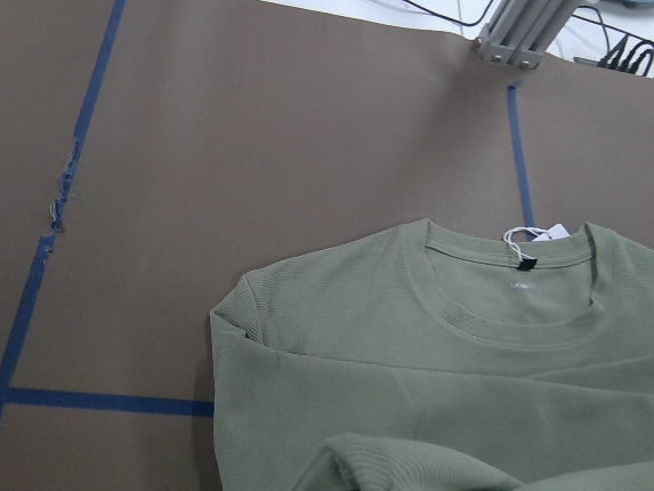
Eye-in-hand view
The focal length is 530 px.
Prompt: Which is nearest the camera out of the surface at 115,424 and the surface at 72,9?
Response: surface at 115,424

Prompt: Which is nearest the camera out of the surface at 46,87 and the surface at 140,381?
Response: surface at 140,381

Prompt: Which is nearest the camera out of the surface at 284,135 and the surface at 257,434?
Response: surface at 257,434

Prompt: How far from the surface at 257,434 is the surface at 46,87 (cm)? A rough figure will do. Number only.
Response: 34

Prompt: please estimate depth for the surface at 538,40
Measure in cm. A rough figure will do. Number only.
Response: 53

